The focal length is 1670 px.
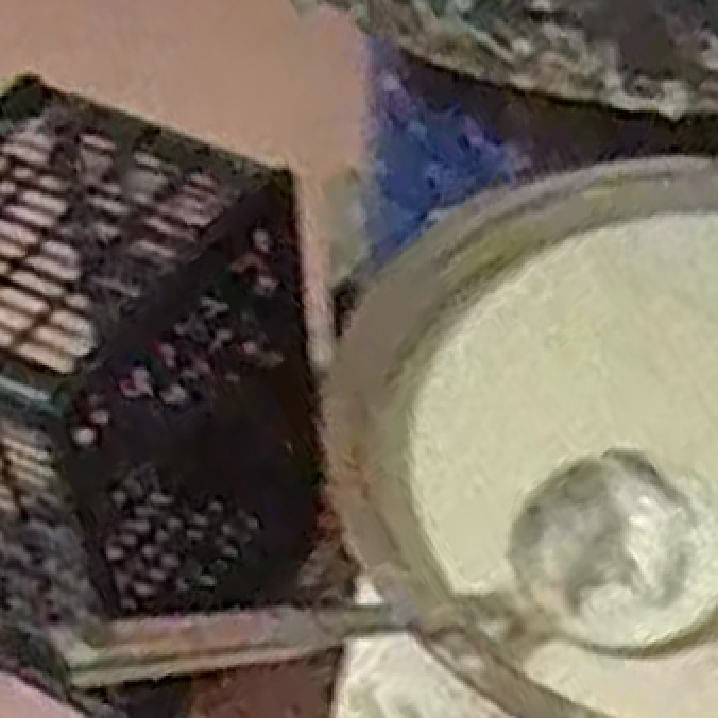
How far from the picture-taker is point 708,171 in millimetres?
953

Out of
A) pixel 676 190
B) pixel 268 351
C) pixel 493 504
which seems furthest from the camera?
pixel 268 351

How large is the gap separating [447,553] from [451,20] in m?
0.34

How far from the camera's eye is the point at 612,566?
84.8 centimetres

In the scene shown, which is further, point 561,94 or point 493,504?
point 561,94

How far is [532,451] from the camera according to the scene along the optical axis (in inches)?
34.63

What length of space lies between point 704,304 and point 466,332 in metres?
0.13

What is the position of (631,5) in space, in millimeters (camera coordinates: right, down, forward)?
(156, -202, 963)

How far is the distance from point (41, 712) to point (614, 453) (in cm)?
95.8

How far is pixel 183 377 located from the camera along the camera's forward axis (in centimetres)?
148.0

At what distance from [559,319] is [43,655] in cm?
88.4

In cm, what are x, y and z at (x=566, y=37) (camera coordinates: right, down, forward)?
(11.9, -18.5, 96.5)

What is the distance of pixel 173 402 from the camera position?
4.908ft

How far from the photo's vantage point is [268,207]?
4.625 ft

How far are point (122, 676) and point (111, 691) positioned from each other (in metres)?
0.02

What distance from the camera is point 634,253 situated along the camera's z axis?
0.94 metres

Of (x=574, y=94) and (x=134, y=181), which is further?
(x=134, y=181)

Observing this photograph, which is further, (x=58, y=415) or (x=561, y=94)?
(x=58, y=415)

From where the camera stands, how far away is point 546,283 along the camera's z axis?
94.6 cm

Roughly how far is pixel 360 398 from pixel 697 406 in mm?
187

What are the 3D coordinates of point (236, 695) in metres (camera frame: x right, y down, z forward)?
(-0.118, 0.324, 1.602)

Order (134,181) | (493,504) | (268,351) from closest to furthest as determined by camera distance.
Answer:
(493,504)
(134,181)
(268,351)

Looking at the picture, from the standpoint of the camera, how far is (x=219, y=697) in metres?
1.60
